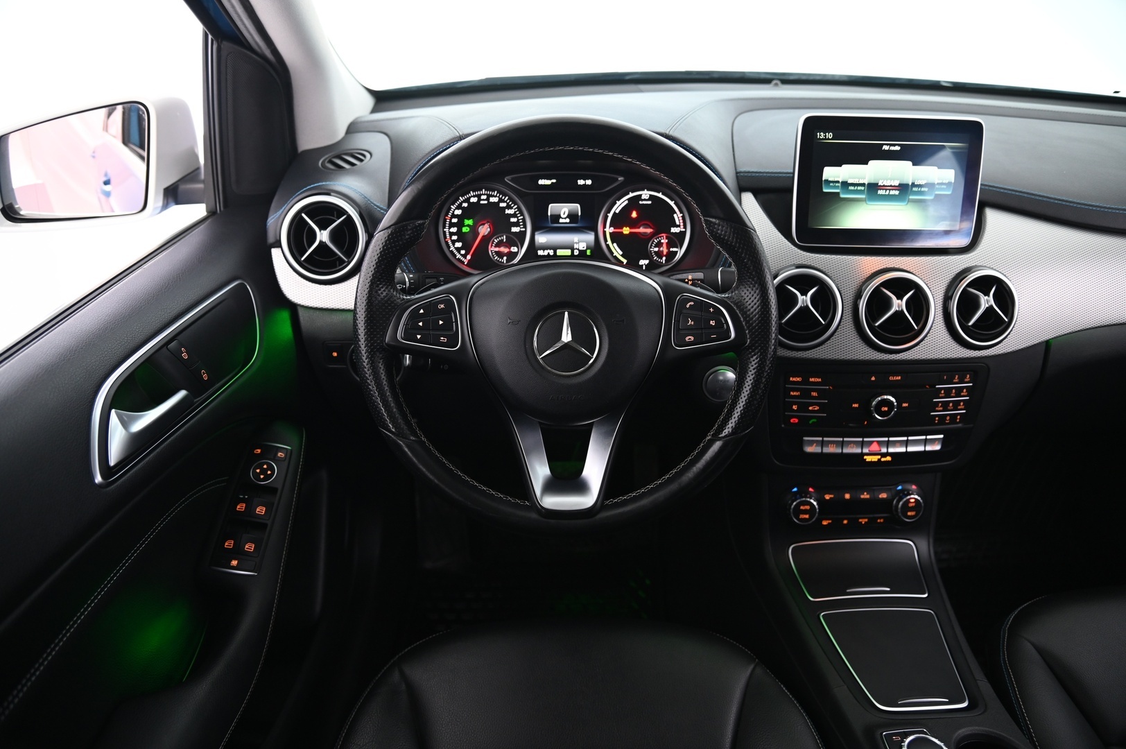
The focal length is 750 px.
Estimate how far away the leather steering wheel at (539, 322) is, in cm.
68.2
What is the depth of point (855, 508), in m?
0.923
